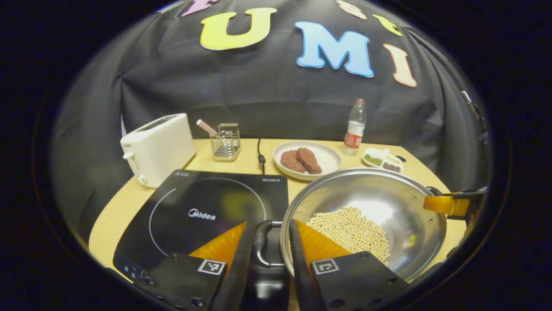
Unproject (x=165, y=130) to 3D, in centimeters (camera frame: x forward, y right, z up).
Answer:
(31.1, -29.8, 7.9)

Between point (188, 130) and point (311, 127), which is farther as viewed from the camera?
point (311, 127)

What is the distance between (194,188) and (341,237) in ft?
0.961

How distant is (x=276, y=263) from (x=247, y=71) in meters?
0.648

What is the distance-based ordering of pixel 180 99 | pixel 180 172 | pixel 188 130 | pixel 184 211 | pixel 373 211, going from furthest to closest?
1. pixel 180 99
2. pixel 188 130
3. pixel 180 172
4. pixel 373 211
5. pixel 184 211

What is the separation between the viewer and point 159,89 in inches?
17.88

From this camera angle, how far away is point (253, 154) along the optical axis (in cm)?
51.6

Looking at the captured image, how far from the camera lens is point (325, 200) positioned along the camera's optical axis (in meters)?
0.252

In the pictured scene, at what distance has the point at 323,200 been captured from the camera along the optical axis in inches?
9.80

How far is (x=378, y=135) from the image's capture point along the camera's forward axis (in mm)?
594

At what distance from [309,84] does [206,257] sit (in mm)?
644

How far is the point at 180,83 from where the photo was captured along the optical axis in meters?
0.467

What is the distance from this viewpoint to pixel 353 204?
0.846 feet

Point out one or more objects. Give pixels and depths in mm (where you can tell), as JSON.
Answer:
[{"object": "white toaster", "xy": [158, 146], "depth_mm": 290}, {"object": "black induction cooktop", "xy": [195, 208], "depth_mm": 209}, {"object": "plate", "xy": [328, 158], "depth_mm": 476}, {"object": "wire holder", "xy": [225, 141]}, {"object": "water bottle", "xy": [354, 129]}, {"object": "steel pot", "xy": [379, 193], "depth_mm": 250}]

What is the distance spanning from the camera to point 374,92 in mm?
507

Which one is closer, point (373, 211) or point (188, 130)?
point (373, 211)

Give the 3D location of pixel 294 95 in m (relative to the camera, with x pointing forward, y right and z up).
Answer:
(0.557, 0.078, 0.278)

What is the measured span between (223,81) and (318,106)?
1.355 feet
